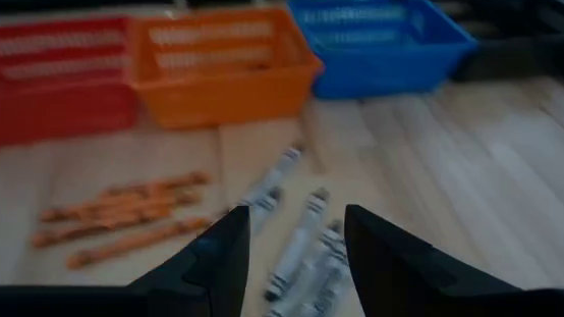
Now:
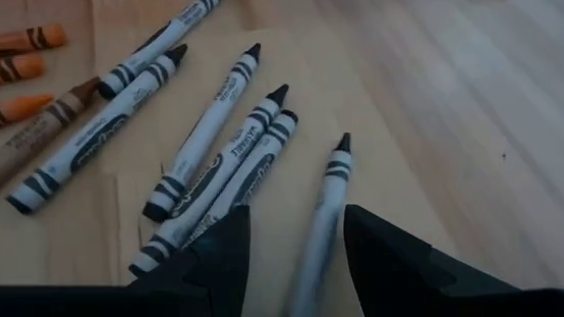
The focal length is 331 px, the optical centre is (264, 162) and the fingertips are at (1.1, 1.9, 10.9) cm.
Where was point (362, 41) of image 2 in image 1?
[391, 187]
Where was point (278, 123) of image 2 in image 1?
[339, 249]
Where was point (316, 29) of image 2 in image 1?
[361, 176]
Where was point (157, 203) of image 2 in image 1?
[272, 291]
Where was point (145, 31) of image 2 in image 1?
[254, 174]
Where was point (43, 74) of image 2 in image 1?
[199, 201]
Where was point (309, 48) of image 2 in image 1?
[357, 191]
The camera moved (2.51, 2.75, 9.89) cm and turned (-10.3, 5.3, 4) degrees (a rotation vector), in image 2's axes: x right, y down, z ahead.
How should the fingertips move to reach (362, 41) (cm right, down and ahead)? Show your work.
In image 1: (391, 187)
Lens distortion: small
Without the rotation = (391, 187) rotated by (10.3, -5.3, -4) degrees = (357, 120)
Disparity in y = 120 − 41 = 79 px
Pixels from centre = 120 − 162 = -42 px
Depth = (focal length × move down − pixels from centre × move ahead) ÷ disparity = (331 × 2.75 − (-42) × 9.89) ÷ 79 = (910.25 − (-415.38)) ÷ 79 = 1325.63 ÷ 79 = 16.8 cm
Right of the camera = (x − centre x) × depth ÷ focal length = (362 − 264) × 16.8 ÷ 331 = 5.0 cm
Down from the camera = (y − centre y) × depth ÷ focal length = (41 − 162) × 16.8 ÷ 331 = -6.1 cm
From the fingertips = (right, down, depth) − fingertips = (5.0, -6.1, 16.8) − (1.1, 1.9, 10.9) = (3.9, -8.0, 5.9) cm
Between the fingers? no
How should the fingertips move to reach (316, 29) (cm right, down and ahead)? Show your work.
In image 1: (361, 176)
Lens distortion: small
Without the rotation = (361, 176) rotated by (10.3, -5.3, -4) degrees = (328, 111)
Disparity in y = 111 − 29 = 82 px
Pixels from centre = 111 − 162 = -51 px
Depth = (focal length × move down − pixels from centre × move ahead) ÷ disparity = (331 × 2.75 − (-51) × 9.89) ÷ 82 = (910.25 − (-504.39)) ÷ 82 = 1414.64 ÷ 82 = 17.3 cm
Right of the camera = (x − centre x) × depth ÷ focal length = (316 − 264) × 17.3 ÷ 331 = 2.7 cm
Down from the camera = (y − centre y) × depth ÷ focal length = (29 − 162) × 17.3 ÷ 331 = -7.0 cm
From the fingertips = (right, down, depth) − fingertips = (2.7, -7.0, 17.3) − (1.1, 1.9, 10.9) = (1.6, -8.9, 6.4) cm
Between the fingers? no
